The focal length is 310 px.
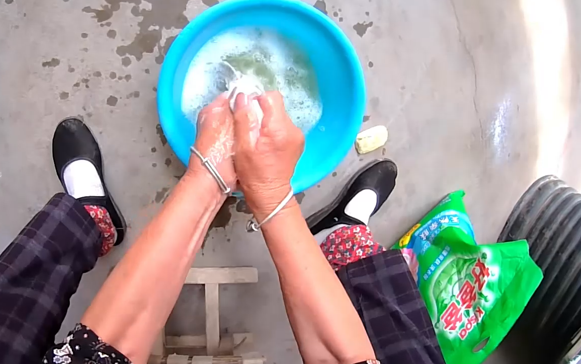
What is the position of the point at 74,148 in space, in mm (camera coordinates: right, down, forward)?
(-316, -58, 384)

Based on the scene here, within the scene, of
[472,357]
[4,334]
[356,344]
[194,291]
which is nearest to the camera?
[4,334]

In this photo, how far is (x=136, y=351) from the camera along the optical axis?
0.757ft

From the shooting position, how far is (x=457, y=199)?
621mm

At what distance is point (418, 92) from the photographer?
0.52 m

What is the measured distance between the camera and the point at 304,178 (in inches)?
16.86

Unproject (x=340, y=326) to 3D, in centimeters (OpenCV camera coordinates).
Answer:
(5.6, 14.2, 29.0)

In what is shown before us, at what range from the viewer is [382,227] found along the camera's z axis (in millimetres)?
629

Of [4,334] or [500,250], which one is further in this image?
[500,250]

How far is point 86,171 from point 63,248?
137mm

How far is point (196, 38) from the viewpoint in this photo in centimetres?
32.0

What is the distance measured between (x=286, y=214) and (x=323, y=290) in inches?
3.32

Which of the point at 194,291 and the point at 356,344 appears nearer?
the point at 356,344

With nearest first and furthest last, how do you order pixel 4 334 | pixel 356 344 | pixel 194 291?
pixel 4 334 → pixel 356 344 → pixel 194 291

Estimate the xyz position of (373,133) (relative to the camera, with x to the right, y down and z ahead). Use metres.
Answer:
(0.147, -0.084, 0.530)

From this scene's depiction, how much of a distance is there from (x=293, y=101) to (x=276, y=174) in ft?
0.61

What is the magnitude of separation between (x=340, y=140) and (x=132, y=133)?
306 millimetres

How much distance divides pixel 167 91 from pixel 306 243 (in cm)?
22.9

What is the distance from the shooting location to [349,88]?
0.39 meters

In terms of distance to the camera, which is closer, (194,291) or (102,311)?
(102,311)

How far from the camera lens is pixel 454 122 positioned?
57.0cm

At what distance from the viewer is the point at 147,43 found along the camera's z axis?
0.38m

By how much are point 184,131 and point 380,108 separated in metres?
0.33
